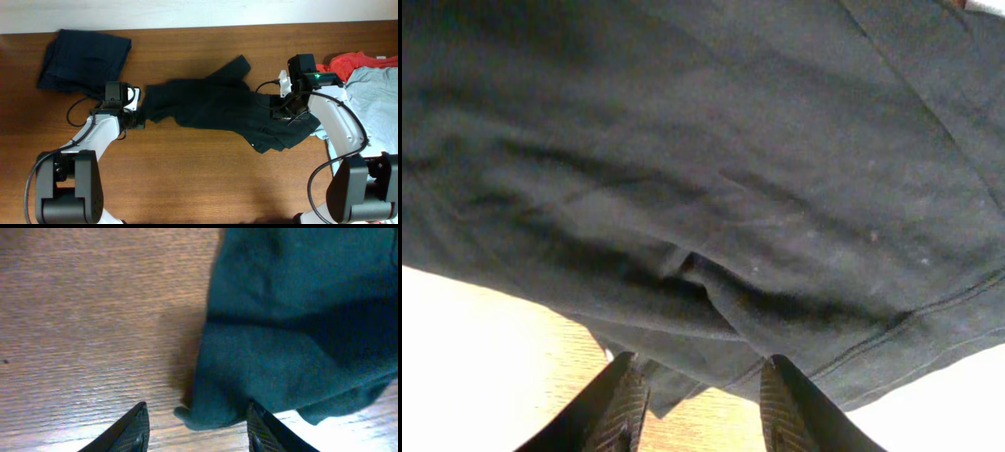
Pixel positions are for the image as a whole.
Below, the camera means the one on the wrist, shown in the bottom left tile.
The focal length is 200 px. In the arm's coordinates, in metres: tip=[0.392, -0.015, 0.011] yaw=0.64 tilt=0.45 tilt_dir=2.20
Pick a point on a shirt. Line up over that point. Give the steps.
Shirt: pixel (292, 321)
Where the gripper would land: (197, 404)
Offset right in the image ≈ 0.051 m
Offset up in the image ≈ 0.044 m
Image right, in the arm's axes = (cos(yaw), sin(yaw)) = (cos(0.64), sin(0.64)) = (0.802, 0.597)
Image up, in the arm's axes = (-sin(yaw), cos(yaw)) = (-0.597, 0.802)
Move = offset right · image right + offset up · image up = 0.051 · (0.802, 0.597) + 0.044 · (-0.597, 0.802) = (0.015, 0.066) m
New position = tip + move = (0.392, -0.015) + (0.015, 0.066) = (0.407, 0.051) m
Length of the move = √(0.015² + 0.066²) = 0.068 m
Already lined up (within 0.02 m)? 0.068 ≥ 0.02, so no
